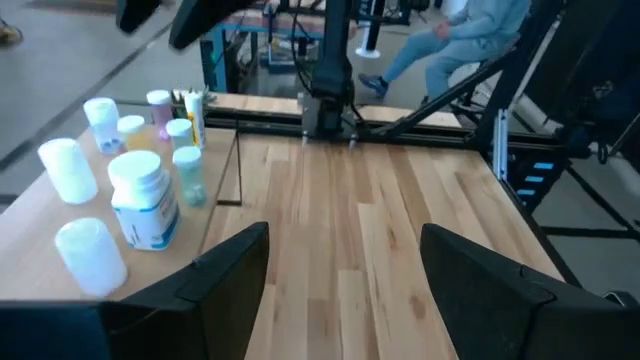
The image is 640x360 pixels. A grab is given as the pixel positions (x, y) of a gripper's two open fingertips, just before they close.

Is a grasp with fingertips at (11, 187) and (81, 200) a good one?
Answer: No

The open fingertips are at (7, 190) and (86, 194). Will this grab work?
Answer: No

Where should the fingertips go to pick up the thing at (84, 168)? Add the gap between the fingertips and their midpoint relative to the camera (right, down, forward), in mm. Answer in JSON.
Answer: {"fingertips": [[36, 180], [100, 161]], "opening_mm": 55, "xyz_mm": [-253, -12, 321]}

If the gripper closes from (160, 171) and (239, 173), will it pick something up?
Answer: No

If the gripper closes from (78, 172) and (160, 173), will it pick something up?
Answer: No

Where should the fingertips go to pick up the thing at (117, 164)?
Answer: [[108, 191], [178, 195]]

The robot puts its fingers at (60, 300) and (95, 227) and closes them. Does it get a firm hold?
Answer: Yes

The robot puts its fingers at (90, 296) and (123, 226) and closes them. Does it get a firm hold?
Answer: No

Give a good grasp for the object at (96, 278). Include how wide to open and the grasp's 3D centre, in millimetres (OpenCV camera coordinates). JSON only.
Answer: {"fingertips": [[53, 279], [130, 241]], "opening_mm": 55, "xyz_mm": [-178, 60, 251]}

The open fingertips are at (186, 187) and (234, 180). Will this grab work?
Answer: No

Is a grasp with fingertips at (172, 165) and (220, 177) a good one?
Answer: Yes

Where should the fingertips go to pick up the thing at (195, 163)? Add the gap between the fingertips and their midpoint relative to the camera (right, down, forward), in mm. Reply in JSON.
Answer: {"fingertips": [[168, 179], [214, 175]], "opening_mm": 48, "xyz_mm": [-144, -6, 355]}

